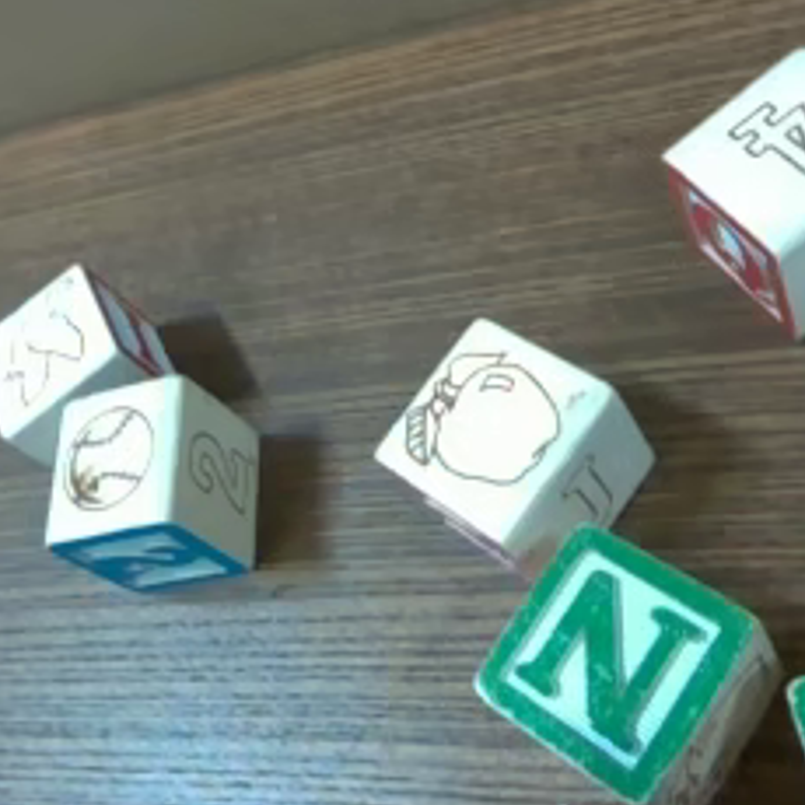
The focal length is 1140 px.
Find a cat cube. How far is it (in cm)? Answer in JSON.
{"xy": [152, 509], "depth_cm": 20.2}
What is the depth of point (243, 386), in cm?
24.6
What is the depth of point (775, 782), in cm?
16.6
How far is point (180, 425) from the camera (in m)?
0.210
